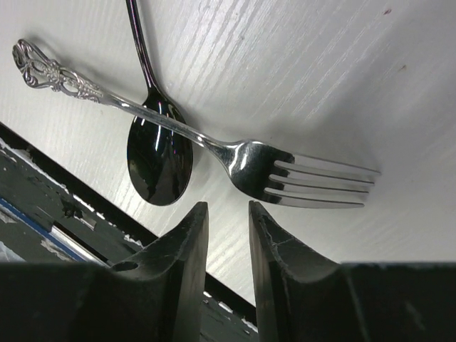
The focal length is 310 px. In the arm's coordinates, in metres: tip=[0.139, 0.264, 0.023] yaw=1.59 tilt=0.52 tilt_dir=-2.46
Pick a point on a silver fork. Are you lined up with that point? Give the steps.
Silver fork: pixel (286, 178)
Going straight down, the gripper lands at: (238, 188)
Gap right in the image ≈ 0.026 m
Gap up in the image ≈ 0.018 m
Image right, in the arm's axes = (cos(yaw), sin(yaw)) = (cos(1.59), sin(1.59)) = (-0.019, 1.000)
Image up, in the arm's axes = (-sin(yaw), cos(yaw)) = (-1.000, -0.019)
Move = gap right · image right + gap up · image up = 0.026 · (-0.019, 1.000) + 0.018 · (-1.000, -0.019) = (-0.018, 0.026) m
Goal = tip + move = (0.139, 0.264) + (-0.018, 0.026) = (0.121, 0.290) m
Distance to move = √((-0.018)² + 0.026²) = 0.032 m
Lined up (within 0.02 m)? 0.032 ≥ 0.02, so no
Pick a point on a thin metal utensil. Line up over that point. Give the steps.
Thin metal utensil: pixel (159, 151)
Going straight down, the gripper lands at: (238, 188)
Gap right in the image ≈ -0.036 m
Gap up in the image ≈ 0.024 m
Image right, in the arm's axes = (cos(yaw), sin(yaw)) = (cos(1.59), sin(1.59)) = (-0.019, 1.000)
Image up, in the arm's axes = (-sin(yaw), cos(yaw)) = (-1.000, -0.019)
Move = gap right · image right + gap up · image up = -0.036 · (-0.019, 1.000) + 0.024 · (-1.000, -0.019) = (-0.023, -0.036) m
Goal = tip + move = (0.139, 0.264) + (-0.023, -0.036) = (0.116, 0.228) m
Distance to move = √((-0.023)² + (-0.036)²) = 0.043 m
Lined up before the move (within 0.02 m)? 0.043 ≥ 0.02, so no
